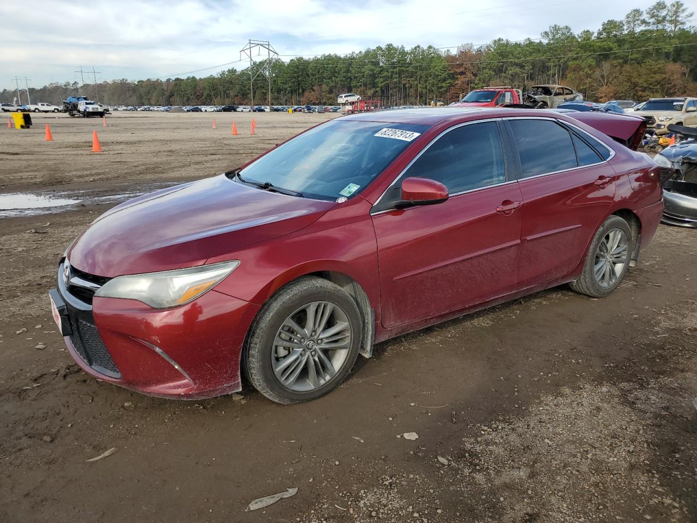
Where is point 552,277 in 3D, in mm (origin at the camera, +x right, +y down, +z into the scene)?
(1642, 125, 4227)

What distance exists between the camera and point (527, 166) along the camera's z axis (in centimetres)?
391

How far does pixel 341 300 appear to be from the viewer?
2.99 m

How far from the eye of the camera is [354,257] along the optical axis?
119 inches

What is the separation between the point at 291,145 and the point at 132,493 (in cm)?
278

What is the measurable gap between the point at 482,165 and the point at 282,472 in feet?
7.95

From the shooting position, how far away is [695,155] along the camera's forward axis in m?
7.26

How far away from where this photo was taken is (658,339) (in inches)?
155

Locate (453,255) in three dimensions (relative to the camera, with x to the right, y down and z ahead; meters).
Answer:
(0.69, -0.04, 3.46)

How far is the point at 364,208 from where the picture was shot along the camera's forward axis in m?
3.11

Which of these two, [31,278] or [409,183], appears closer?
[409,183]

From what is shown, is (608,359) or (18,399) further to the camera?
(608,359)

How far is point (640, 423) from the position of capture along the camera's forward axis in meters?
2.86

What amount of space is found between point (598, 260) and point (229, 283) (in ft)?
11.0

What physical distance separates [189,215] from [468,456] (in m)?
2.04

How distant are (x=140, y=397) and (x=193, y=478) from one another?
2.71 ft

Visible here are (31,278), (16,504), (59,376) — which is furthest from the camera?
(31,278)

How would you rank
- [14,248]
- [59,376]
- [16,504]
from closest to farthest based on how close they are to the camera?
1. [16,504]
2. [59,376]
3. [14,248]

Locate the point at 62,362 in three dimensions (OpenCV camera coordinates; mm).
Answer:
(-1877, 660, 3457)

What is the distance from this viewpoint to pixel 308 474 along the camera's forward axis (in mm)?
2469

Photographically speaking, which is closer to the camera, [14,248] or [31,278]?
[31,278]

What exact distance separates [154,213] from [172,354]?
3.45ft

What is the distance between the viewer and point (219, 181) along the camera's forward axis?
13.1 ft
